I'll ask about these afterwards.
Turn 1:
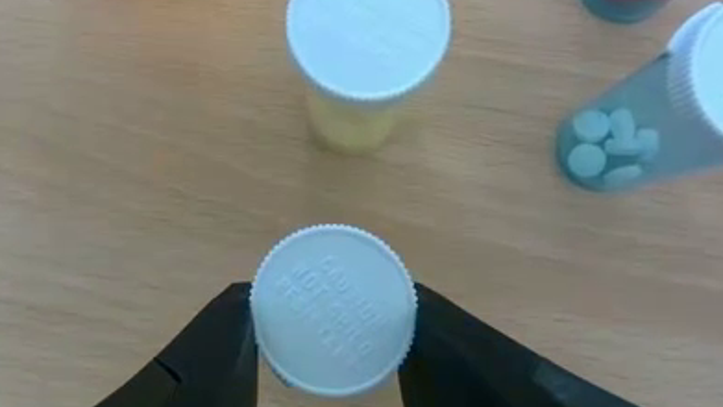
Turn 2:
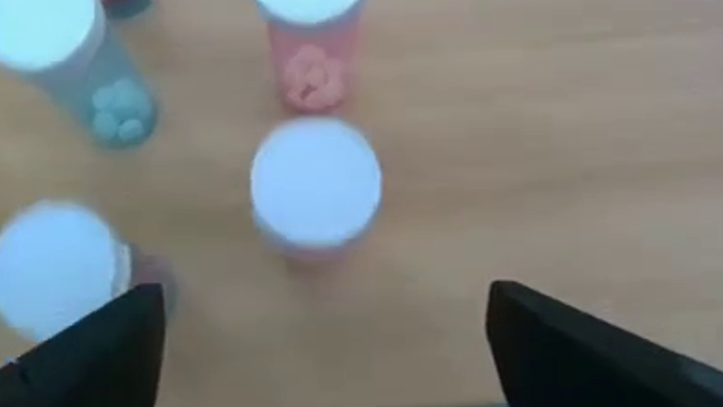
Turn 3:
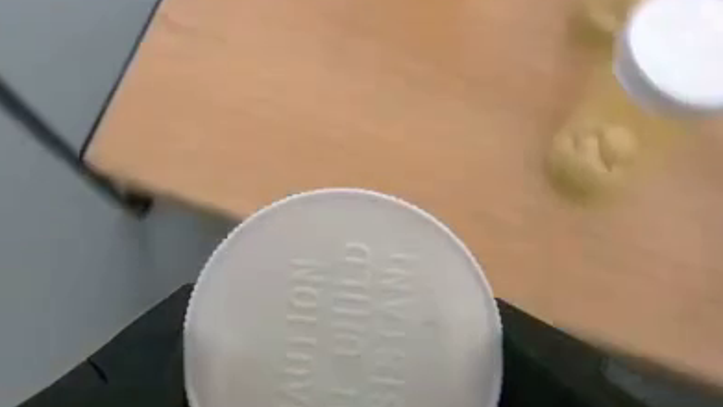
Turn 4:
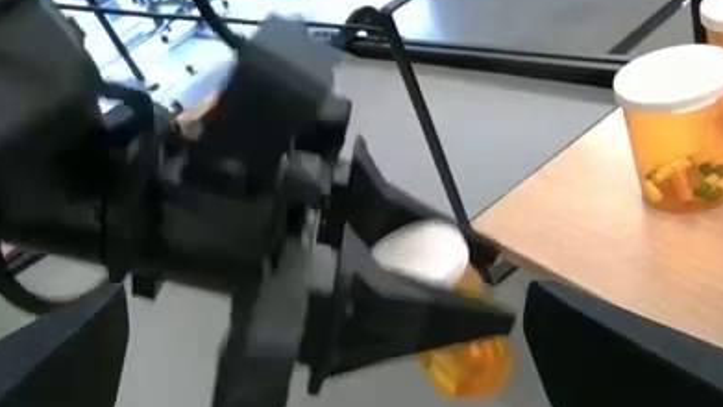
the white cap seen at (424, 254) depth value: 23.8 cm
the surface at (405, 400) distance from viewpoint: 34.0 cm
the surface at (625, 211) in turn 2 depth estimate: 19.1 cm
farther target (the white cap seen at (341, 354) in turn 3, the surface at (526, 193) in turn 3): the surface at (526, 193) in turn 3
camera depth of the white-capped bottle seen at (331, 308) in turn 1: 9.4 cm
